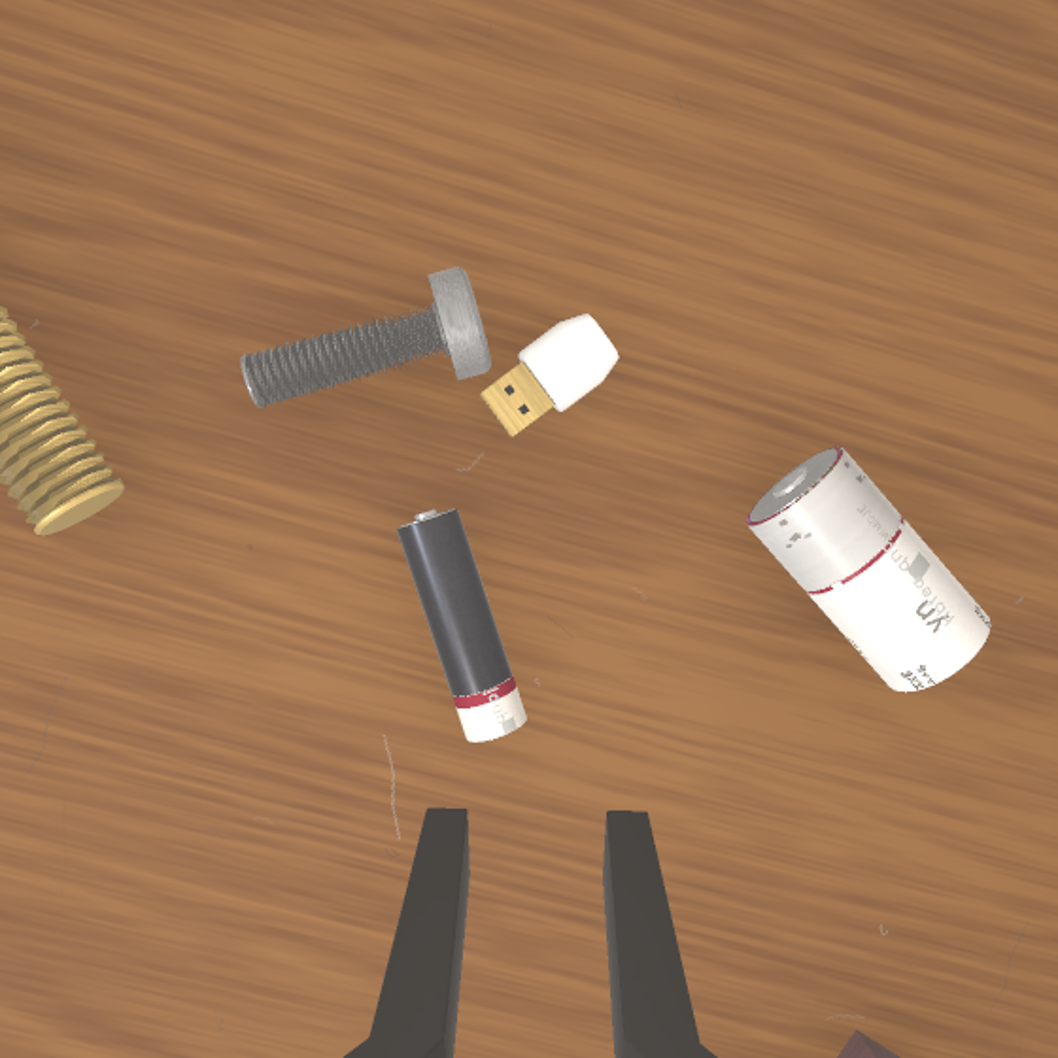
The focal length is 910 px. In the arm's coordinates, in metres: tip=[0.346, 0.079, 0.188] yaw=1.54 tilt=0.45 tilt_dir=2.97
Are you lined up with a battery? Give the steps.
Battery: pixel (461, 626)
Where the gripper would land: (509, 671)
Error right in the image ≈ -0.010 m
Error up in the image ≈ 0.011 m
Image right, in the arm's axes = (cos(yaw), sin(yaw)) = (cos(1.54), sin(1.54)) = (0.031, 1.000)
Image up, in the arm's axes = (-sin(yaw), cos(yaw)) = (-1.000, 0.031)
Move = error right × image right + error up × image up = -0.010 × (0.031, 1.000) + 0.011 × (-1.000, 0.031) = (-0.011, -0.010) m
New position = tip + move = (0.346, 0.079) + (-0.011, -0.010) = (0.335, 0.069) m
Length of the move = √((-0.011)² + (-0.010)²) = 0.015 m
Lined up (within 0.02 m)? 0.015 < 0.02, so yes
